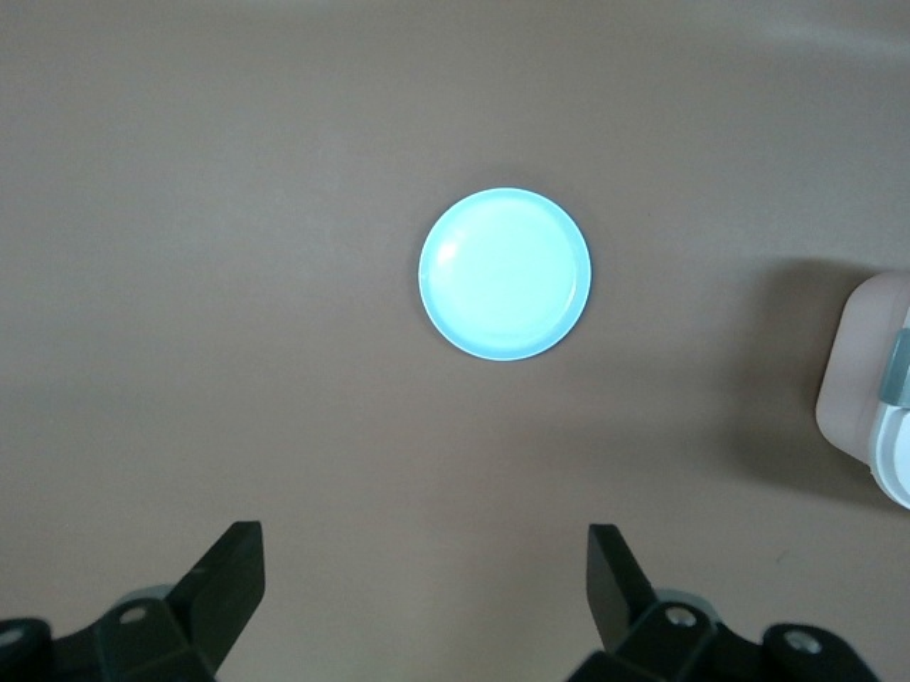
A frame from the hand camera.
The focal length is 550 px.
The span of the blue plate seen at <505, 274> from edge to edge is 187 mm.
